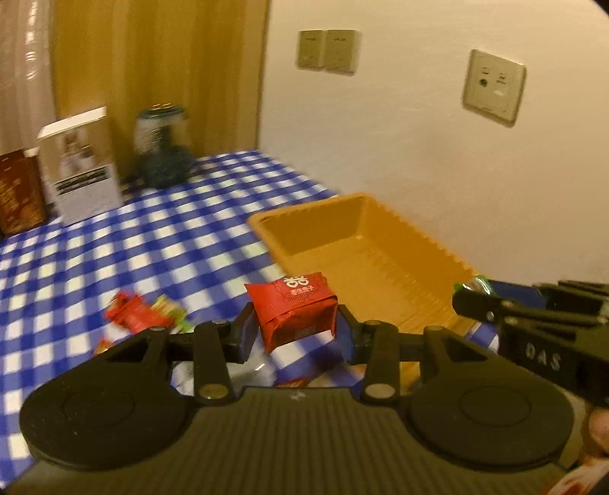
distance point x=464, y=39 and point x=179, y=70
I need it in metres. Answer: 0.571 metres or so.
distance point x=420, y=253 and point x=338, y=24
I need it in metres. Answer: 0.450 metres or so.
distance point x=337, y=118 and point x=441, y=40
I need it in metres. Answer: 0.264 metres or so.
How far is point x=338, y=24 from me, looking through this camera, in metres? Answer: The camera is 0.430 metres from point x=338, y=24.
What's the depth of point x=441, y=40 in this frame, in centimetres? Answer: About 30.1 centimetres from the camera.
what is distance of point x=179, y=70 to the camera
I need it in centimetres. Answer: 52.1 centimetres or so.
